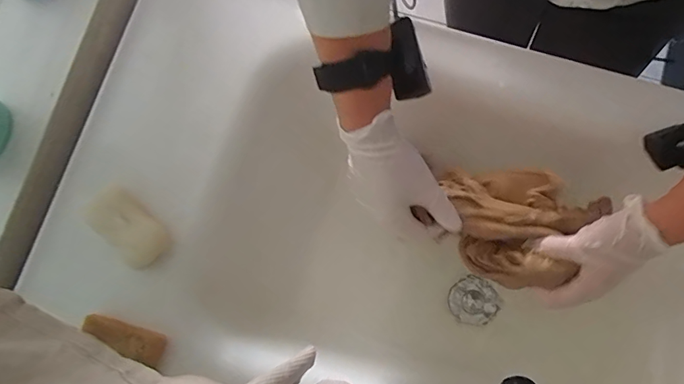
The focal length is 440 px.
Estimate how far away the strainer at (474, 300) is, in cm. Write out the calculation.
Endpoints: (447, 301), (502, 301)
Real size ≈ 7.0 cm
Size in the image = 502 − 447 = 55 px
Depth = focal length × real size / size in the image = 440 × 7.0 / 55 = 56.0 cm
